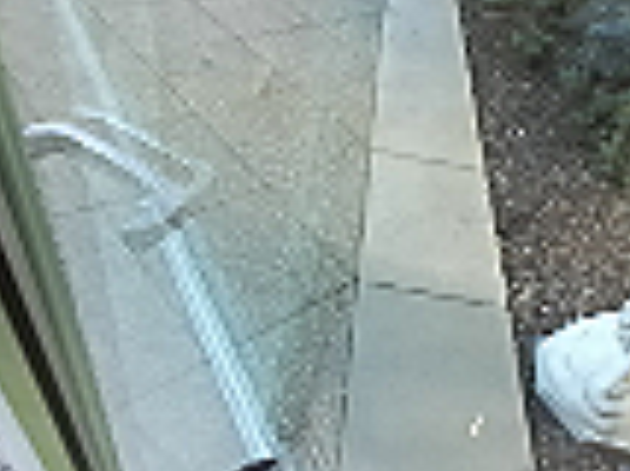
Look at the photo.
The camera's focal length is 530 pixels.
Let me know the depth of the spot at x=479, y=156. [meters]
It's roughly 2.124 m from the lens.
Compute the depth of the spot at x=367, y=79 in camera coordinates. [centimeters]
159.4 cm from the camera.
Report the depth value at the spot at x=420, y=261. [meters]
Somewhere near 1.678 m.
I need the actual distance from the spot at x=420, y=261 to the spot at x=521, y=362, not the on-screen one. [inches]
Looks like 17.0 in.
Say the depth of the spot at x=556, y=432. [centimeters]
Roughly 131.3 cm.
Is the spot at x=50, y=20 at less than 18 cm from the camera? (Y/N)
N
